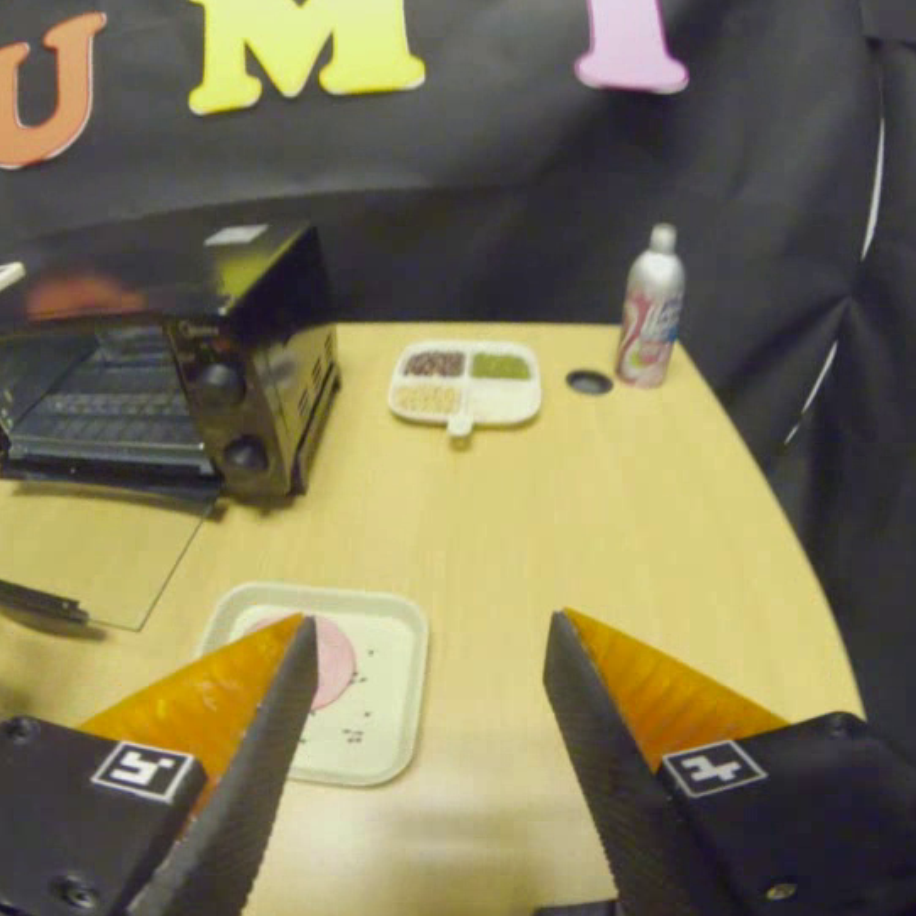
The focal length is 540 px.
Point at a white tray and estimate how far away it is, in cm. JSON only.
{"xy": [497, 399], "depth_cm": 53.0}
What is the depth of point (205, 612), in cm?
34.1
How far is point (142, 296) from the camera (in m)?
0.355
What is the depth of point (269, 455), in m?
0.400
